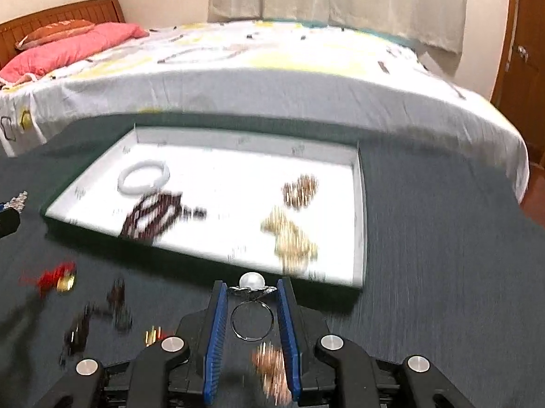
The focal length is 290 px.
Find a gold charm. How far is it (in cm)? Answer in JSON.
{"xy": [294, 248], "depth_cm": 24.1}
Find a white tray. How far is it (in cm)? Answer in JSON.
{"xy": [234, 174], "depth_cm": 34.0}
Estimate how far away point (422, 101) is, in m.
0.419
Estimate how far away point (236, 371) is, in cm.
17.5
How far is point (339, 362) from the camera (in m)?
0.068
